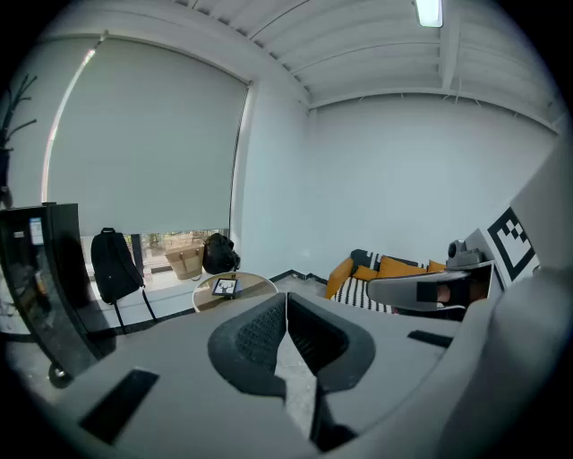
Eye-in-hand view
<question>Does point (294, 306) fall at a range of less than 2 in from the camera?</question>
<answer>no</answer>
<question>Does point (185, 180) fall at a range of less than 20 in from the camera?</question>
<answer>no</answer>
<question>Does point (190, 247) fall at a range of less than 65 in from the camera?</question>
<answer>yes</answer>
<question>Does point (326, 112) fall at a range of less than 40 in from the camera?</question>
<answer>no</answer>
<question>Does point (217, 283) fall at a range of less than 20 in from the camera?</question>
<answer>no</answer>
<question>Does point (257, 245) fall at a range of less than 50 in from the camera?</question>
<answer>no</answer>
